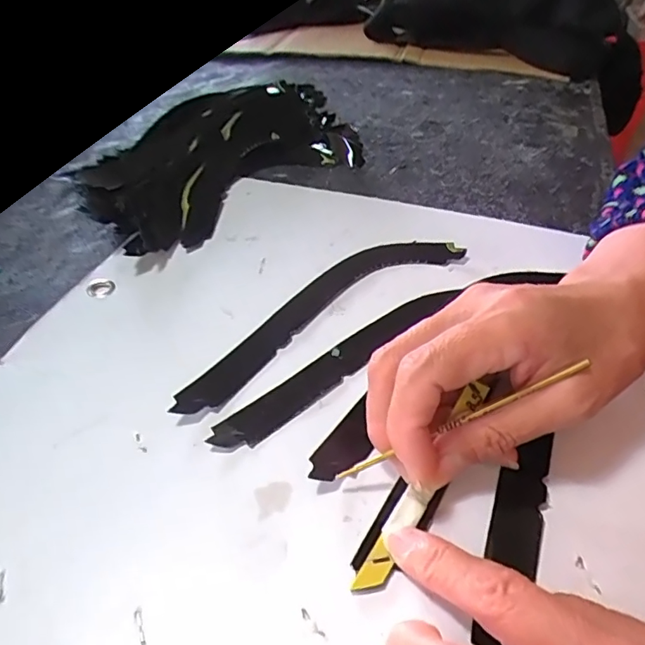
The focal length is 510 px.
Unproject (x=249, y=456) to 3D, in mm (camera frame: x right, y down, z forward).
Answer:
(-32, 58, 221)

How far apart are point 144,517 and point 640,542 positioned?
19.1cm

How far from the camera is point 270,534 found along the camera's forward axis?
19.7 centimetres

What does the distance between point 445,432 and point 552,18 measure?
597 mm

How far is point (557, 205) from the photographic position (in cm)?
37.3

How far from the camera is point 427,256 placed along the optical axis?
1.053 ft

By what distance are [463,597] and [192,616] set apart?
3.63 inches

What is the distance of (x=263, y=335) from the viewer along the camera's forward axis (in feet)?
0.89

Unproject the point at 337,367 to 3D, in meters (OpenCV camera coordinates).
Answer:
(0.008, 0.023, 0.257)

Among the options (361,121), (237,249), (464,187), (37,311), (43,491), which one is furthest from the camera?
(361,121)

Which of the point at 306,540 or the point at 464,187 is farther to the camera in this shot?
the point at 464,187

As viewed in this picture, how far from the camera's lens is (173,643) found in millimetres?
170

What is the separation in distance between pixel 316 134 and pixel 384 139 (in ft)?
0.21

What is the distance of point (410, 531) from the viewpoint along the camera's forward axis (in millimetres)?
186

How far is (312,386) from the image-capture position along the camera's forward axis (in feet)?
0.81

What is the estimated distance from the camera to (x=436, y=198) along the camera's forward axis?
0.38 m

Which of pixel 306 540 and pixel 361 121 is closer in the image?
pixel 306 540

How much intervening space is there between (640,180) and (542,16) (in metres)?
0.42

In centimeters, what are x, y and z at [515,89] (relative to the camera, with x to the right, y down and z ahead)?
(20.1, -24.3, 52.9)

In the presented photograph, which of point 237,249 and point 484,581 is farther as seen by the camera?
point 237,249

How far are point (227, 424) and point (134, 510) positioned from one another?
51 mm

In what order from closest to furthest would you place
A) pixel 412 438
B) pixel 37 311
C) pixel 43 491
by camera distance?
pixel 412 438
pixel 43 491
pixel 37 311

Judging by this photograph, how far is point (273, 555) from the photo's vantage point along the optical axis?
191 mm
